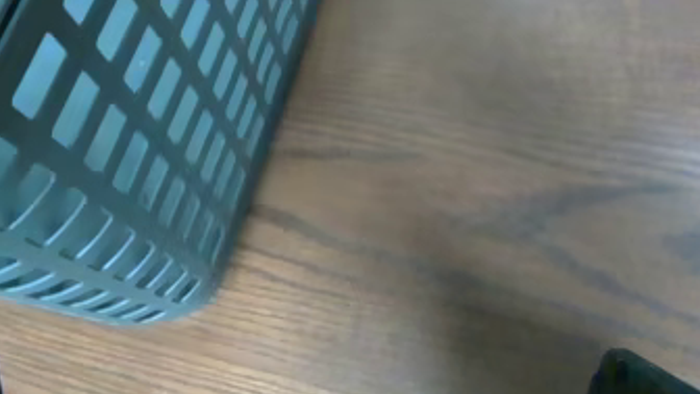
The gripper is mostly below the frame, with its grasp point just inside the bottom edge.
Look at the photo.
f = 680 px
Please estimate the fingertips' distance from the grey basket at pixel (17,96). Roughly is fine.
Answer: around 14 cm
